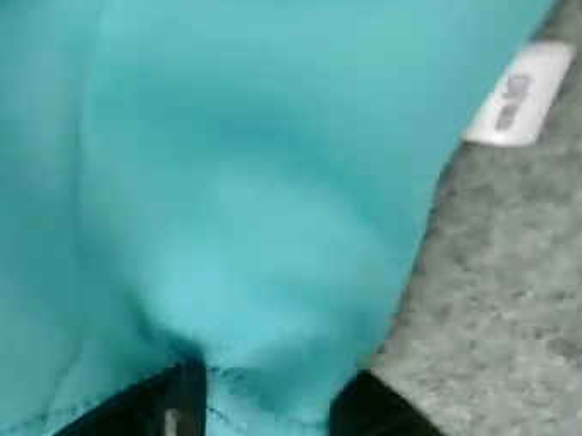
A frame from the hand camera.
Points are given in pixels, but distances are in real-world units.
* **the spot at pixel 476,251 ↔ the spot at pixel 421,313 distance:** 13 mm
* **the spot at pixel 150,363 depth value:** 126 mm
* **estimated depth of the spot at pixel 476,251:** 120 mm
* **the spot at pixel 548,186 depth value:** 116 mm
